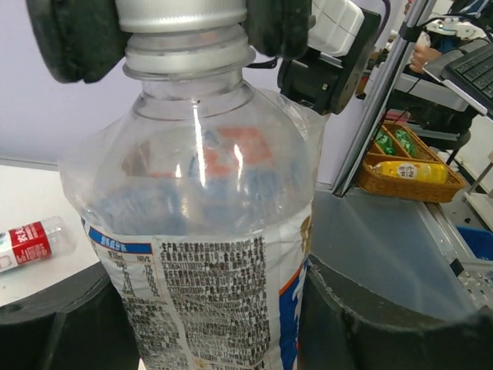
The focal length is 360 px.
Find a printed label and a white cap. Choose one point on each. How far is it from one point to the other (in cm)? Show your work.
Printed label: pixel (16, 247), depth ≈ 57.5 cm
White cap: pixel (203, 49), depth ≈ 7.4 cm
Gap in the image plane ≈ 36.0 cm
Depth gap = 57.5 - 7.4 = 50.1 cm
Total distance = √(gap in the image plane² + depth gap²) = √(36.0² + 50.1²) = 61.7 cm
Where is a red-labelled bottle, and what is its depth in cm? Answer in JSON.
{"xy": [37, 241], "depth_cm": 59.4}
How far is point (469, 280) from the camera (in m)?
0.760
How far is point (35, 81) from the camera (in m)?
0.743
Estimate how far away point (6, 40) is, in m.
0.689
